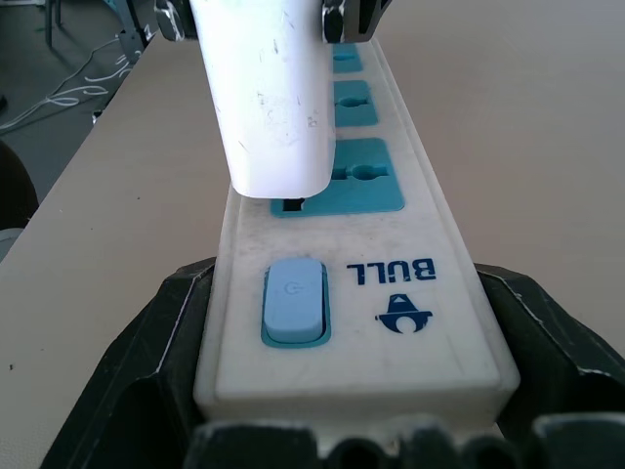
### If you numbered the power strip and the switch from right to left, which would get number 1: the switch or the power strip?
the power strip

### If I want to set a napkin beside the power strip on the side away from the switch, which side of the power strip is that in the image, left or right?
right

